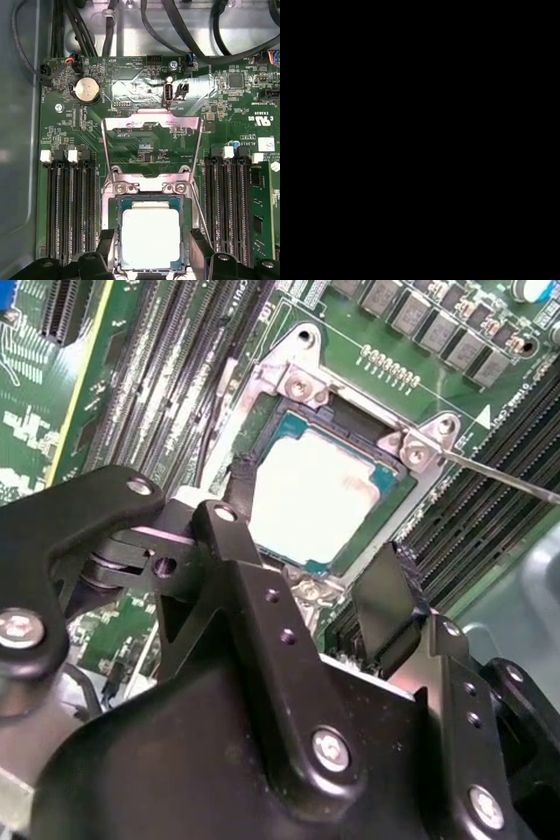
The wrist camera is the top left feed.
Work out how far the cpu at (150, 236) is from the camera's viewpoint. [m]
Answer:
approximately 0.172 metres
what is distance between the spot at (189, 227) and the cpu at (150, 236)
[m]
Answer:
approximately 0.032 metres
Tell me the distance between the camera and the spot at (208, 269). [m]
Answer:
approximately 0.102 metres
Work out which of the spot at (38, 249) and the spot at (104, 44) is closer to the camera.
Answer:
the spot at (38, 249)
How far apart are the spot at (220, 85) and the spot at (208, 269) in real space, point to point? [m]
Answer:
approximately 0.141 metres
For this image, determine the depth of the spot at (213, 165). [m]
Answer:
approximately 0.180 metres
